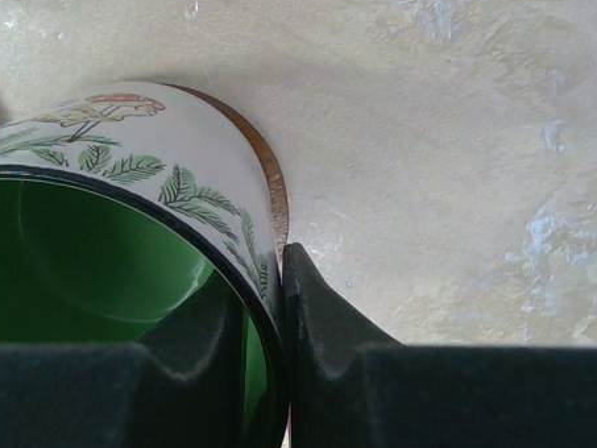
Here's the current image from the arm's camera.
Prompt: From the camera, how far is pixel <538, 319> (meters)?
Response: It's roughly 0.260 meters from the lens.

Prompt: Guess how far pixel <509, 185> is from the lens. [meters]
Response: It's about 0.228 meters away.

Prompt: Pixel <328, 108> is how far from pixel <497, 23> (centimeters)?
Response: That's roughly 7.2 centimeters.

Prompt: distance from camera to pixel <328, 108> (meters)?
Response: 0.206 meters.

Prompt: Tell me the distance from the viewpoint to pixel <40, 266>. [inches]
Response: That's 6.5 inches.

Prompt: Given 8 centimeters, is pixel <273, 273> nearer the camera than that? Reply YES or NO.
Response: NO

